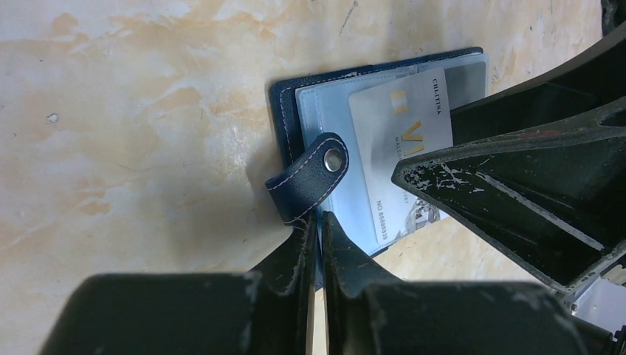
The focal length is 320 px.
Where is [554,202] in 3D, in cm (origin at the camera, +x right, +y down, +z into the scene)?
(8.9, 0.9, 11.9)

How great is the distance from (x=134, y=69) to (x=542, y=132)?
13.9 cm

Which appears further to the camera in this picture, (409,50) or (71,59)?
(409,50)

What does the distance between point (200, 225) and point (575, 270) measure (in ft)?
0.47

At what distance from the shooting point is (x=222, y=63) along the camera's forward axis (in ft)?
0.38

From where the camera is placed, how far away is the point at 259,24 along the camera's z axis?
122 millimetres

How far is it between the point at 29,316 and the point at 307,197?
97 millimetres

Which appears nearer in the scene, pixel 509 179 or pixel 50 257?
pixel 50 257

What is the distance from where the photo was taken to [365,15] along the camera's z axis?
151 millimetres

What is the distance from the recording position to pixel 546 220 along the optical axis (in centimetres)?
12.1

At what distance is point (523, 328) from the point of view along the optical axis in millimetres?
30

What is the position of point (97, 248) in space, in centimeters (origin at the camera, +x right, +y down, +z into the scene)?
(-7.3, 2.4, 10.4)

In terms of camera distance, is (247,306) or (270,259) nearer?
(247,306)

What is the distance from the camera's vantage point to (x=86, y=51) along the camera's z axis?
93 millimetres

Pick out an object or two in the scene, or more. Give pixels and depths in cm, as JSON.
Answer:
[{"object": "snap strap", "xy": [310, 177], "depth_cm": 12.7}]

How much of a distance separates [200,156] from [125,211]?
0.03 m

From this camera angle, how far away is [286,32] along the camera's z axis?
12.9 cm

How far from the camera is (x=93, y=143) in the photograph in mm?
98
